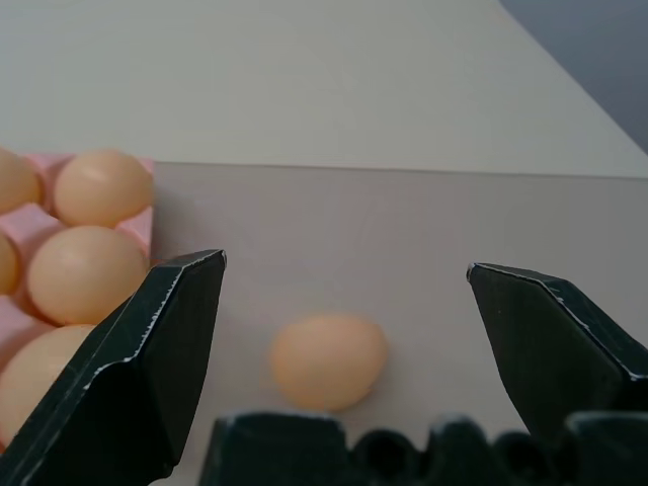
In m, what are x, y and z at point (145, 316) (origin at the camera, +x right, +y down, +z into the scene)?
(-0.027, 0.012, 0.062)

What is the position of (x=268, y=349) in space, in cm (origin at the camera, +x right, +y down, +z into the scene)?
(-2.1, 4.6, 17.2)

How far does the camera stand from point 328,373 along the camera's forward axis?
150 mm

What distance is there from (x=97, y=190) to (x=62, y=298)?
0.171 ft

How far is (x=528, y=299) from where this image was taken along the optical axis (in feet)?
0.250

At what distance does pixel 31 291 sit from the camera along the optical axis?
14.1 cm

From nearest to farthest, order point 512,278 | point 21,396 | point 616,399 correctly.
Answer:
point 616,399 → point 512,278 → point 21,396

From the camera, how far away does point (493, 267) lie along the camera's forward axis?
9.1 centimetres

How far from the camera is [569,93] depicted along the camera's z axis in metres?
0.420

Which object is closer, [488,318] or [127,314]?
[127,314]

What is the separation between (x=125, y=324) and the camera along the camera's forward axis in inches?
2.40

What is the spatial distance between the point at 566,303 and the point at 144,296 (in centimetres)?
7.2

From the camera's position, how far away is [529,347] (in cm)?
7.6

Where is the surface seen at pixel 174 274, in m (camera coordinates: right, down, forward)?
(-0.026, 0.006, 0.071)

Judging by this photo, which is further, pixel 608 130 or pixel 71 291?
pixel 608 130

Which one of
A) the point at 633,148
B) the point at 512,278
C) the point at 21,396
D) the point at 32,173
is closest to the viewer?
the point at 512,278

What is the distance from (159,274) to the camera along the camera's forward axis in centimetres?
7.1

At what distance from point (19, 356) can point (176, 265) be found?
3.49 inches

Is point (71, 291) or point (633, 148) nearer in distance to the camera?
point (71, 291)

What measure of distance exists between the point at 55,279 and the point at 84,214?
3.6 centimetres

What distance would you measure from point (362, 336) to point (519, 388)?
78 millimetres

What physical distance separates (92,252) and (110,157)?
56mm

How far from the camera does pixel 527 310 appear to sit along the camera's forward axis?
0.077 m
